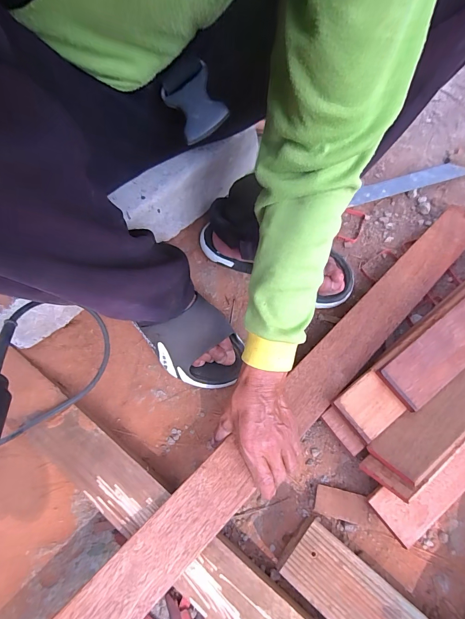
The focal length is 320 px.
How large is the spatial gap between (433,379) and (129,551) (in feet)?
1.328

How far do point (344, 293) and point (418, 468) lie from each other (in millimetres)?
265

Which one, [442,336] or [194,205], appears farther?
[194,205]

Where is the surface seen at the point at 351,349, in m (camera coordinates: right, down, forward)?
(0.164, 0.063, 0.441)

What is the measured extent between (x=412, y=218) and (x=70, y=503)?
705 millimetres

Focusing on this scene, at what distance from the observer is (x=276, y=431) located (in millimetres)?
335

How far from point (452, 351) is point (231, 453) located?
0.306 m

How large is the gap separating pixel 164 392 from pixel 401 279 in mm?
395

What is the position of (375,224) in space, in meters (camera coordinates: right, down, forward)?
(0.250, -0.136, 0.598)

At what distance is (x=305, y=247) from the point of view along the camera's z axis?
302mm

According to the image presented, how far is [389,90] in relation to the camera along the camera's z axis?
259 millimetres

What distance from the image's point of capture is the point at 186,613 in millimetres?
316

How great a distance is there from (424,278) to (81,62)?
0.488m

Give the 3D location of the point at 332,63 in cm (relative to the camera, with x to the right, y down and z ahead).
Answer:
(6.1, -14.5, 22.5)

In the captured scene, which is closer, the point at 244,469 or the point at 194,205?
the point at 244,469

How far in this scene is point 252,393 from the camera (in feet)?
1.119

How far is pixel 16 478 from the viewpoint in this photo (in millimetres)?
385

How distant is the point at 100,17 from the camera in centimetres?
21.7

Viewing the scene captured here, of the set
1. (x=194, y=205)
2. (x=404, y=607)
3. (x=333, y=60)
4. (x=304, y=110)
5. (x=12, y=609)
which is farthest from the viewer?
(x=194, y=205)

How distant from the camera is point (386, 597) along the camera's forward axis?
0.958 feet

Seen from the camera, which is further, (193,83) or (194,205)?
(194,205)

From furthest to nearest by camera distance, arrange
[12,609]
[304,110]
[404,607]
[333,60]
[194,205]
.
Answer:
[194,205] > [12,609] > [404,607] > [304,110] > [333,60]

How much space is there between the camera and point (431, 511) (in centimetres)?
34.0
